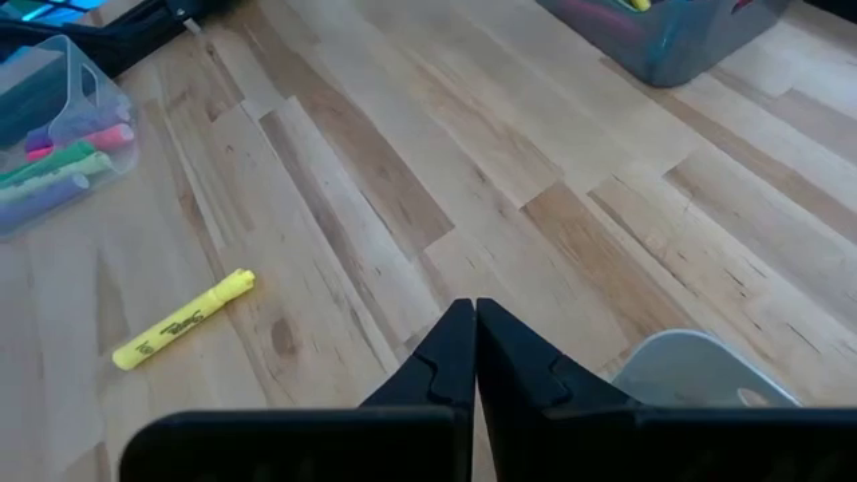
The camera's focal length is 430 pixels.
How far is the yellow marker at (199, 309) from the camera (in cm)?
32.9
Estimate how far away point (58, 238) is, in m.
0.432
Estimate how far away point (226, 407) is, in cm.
31.1
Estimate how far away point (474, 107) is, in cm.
36.8
